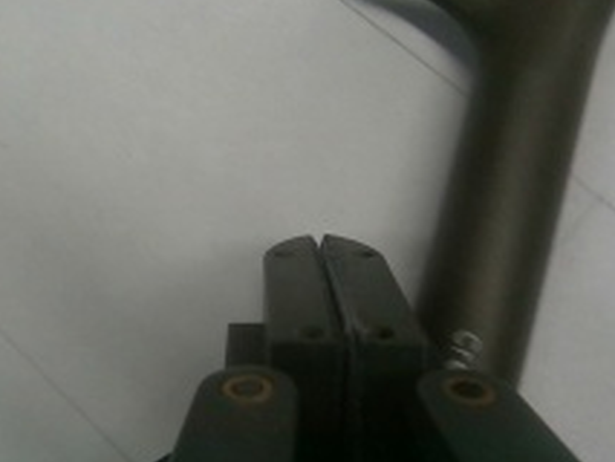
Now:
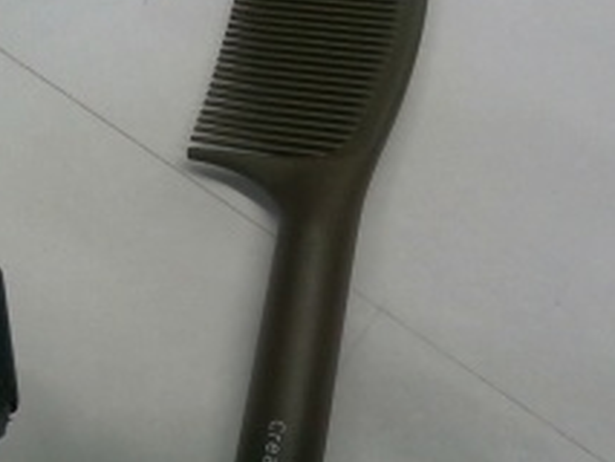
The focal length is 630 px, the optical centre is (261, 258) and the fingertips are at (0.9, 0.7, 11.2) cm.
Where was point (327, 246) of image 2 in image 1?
[549, 98]
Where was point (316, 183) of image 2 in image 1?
[536, 13]
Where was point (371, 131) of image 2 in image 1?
out of view
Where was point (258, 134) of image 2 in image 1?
out of view
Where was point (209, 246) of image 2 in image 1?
[371, 98]
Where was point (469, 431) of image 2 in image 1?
out of view
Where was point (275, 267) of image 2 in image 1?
[467, 129]
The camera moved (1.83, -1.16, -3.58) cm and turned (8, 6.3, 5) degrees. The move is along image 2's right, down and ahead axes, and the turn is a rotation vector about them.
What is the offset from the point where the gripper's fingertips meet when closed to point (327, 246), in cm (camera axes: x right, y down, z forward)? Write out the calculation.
Match in image 1: (549, 98)
Lens distortion: small
Without the rotation = (549, 98) rotated by (-8, -6.3, -5) degrees = (452, 174)
Disparity in x = 452 − 327 = 125 px
Pixels from centre = 452 − 261 = 191 px
Depth = (focal length × move right − pixels from centre × move ahead) / disparity = (630 × 1.83 − 191 × (-3.58)) / 125 = (1152.9 − (-683.78)) / 125 = 1836.68 / 125 = 14.7 cm
Right of the camera = (x − centre x) × depth / focal length = (327 − 261) × 14.7 / 630 = 1.5 cm
Down from the camera = (y − centre y) × depth / focal length = (246 − 258) × 14.7 / 630 = -0.3 cm
Offset = (right, down, depth) − fingertips = (1.5, -0.3, 14.7) − (0.9, 0.7, 11.2) = (0.6, -1.0, 3.5) cm
Is that point where the fingertips would close? no
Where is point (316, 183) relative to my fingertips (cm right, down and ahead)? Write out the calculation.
Match in image 1: (536, 13)
Lens distortion: small
Without the rotation = (536, 13) rotated by (-8, -6.3, -5) degrees = (430, 99)
Disparity in x = 430 − 316 = 114 px
Pixels from centre = 430 − 261 = 169 px
Depth = (focal length × move right − pixels from centre × move ahead) / disparity = (630 × 1.83 − 169 × (-3.58)) / 114 = (1152.9 − (-605.02)) / 114 = 1757.92 / 114 = 15.4 cm
Right of the camera = (x − centre x) × depth / focal length = (316 − 261) × 15.4 / 630 = 1.3 cm
Down from the camera = (y − centre y) × depth / focal length = (183 − 258) × 15.4 / 630 = -1.8 cm
Offset = (right, down, depth) − fingertips = (1.3, -1.8, 15.4) − (0.9, 0.7, 11.2) = (0.4, -2.5, 4.2) cm
Is that point where the fingertips would close? no
